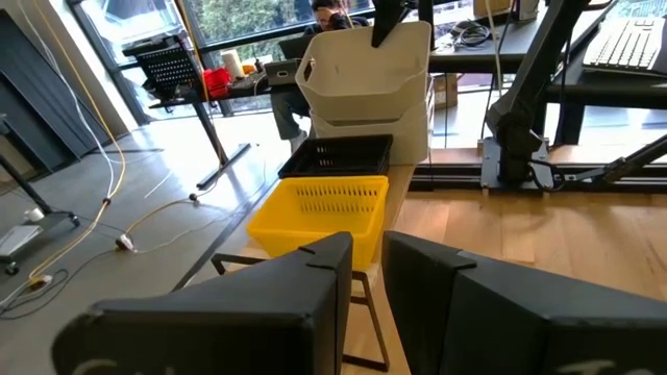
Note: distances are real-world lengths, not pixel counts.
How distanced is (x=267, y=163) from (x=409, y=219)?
268.0 cm

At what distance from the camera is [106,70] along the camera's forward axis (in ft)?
14.068

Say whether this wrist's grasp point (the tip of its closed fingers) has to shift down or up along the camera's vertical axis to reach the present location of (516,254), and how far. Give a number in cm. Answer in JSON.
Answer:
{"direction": "down", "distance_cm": 8.7}

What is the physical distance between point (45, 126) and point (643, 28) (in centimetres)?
523.4

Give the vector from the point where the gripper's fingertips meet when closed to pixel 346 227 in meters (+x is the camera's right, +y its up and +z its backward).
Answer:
(0.003, -0.033, -0.355)

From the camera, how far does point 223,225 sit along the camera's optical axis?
96.24 inches

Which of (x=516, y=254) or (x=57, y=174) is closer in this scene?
(x=516, y=254)

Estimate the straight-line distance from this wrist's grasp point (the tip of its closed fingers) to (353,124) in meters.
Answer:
0.447

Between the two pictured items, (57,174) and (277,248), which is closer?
(277,248)

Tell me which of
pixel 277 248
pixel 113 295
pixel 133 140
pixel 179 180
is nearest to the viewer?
pixel 277 248

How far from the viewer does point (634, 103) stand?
85.2cm

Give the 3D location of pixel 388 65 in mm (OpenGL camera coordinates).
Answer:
(87, 211, -569)

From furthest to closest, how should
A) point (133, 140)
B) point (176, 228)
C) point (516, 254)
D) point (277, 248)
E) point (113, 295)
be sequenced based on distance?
point (133, 140) → point (176, 228) → point (113, 295) → point (516, 254) → point (277, 248)

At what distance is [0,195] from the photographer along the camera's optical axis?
3552mm

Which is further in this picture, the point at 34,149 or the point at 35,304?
the point at 34,149

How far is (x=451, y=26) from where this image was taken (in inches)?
51.88

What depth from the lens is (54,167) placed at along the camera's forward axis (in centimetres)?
404.3

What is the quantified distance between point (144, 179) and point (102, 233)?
0.877m

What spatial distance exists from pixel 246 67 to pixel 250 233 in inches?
92.53

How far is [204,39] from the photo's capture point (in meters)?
3.564

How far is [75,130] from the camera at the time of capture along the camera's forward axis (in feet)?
13.678

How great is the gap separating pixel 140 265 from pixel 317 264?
259.0 cm

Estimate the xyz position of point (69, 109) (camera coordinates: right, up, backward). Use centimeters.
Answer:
(-327.2, 97.9, -408.8)

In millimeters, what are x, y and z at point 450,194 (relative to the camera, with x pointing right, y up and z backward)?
(244, -9, -723)

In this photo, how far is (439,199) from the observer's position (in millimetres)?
718

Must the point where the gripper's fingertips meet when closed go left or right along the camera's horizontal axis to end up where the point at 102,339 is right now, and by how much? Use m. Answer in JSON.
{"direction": "left", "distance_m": 0.035}

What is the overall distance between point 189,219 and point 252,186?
22.10 inches
